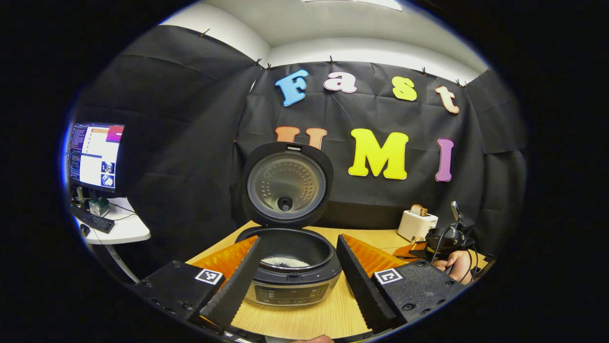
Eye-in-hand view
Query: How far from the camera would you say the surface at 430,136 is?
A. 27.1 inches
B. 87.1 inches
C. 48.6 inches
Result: A
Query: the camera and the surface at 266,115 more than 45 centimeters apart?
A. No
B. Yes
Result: B
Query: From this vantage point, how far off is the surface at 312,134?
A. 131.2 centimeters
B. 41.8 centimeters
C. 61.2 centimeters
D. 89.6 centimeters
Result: D
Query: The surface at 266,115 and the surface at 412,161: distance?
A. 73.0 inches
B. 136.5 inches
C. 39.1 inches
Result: C
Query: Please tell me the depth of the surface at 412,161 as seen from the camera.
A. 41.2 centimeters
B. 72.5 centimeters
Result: B
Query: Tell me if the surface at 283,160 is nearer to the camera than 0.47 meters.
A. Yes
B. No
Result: A
